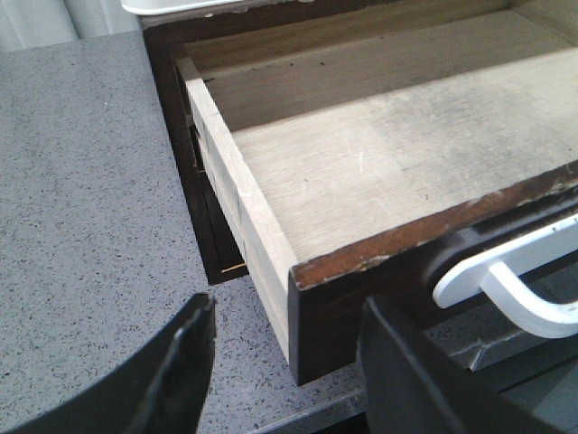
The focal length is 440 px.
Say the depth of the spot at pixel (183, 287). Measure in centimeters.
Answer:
35.8cm
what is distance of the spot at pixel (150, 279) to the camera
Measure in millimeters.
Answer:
363mm
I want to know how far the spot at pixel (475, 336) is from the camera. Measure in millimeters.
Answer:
320mm
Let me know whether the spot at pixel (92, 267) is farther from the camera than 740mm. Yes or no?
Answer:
no
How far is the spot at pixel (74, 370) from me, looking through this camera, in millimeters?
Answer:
312mm
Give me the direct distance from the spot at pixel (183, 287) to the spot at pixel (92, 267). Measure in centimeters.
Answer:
8.2cm
